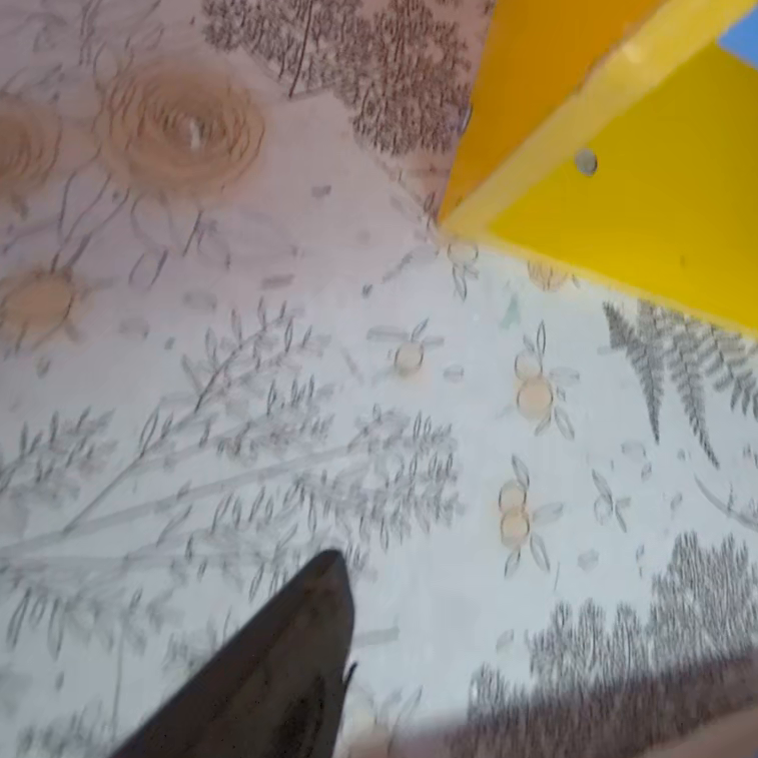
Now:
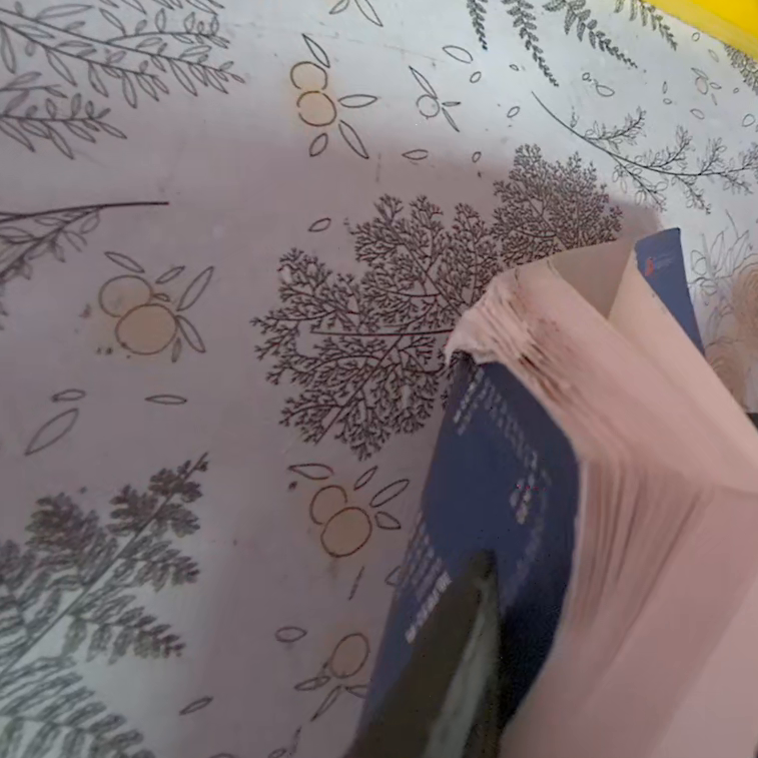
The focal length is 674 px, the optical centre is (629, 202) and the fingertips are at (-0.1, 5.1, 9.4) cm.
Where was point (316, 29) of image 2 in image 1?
[523, 450]
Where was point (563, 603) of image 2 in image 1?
out of view
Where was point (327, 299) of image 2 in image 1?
[502, 714]
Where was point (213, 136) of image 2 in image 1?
[436, 566]
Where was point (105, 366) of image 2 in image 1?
out of view
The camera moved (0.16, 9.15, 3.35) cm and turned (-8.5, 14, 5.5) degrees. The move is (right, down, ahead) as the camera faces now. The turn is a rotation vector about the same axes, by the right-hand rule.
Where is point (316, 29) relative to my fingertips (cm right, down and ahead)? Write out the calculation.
In image 1: (523, 450)
Lens distortion: small, but non-square pixels can throw off triangulation
Estimated depth ≈ 17.9 cm
Right of the camera ≈ -8.3 cm
Down from the camera ≈ -4.3 cm
From the fingertips = (right, down, depth) − fingertips = (-8.3, -4.3, 17.9) − (-0.1, 5.1, 9.4) = (-8.2, -9.4, 8.5) cm
Would closing now pinch that exact spot? no
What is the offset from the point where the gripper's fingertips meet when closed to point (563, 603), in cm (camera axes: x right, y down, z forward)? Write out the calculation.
In image 1: out of view, so can't triangulate
Estimated depth ≈ 8.0 cm
Right of the camera ≈ -0.8 cm
Down from the camera ≈ 4.4 cm
From the fingertips = (right, down, depth) − fingertips = (-0.8, 4.4, 8.0) − (-0.1, 5.1, 9.4) = (-0.7, -0.7, -1.4) cm
Would closing now pinch that exact spot? maybe
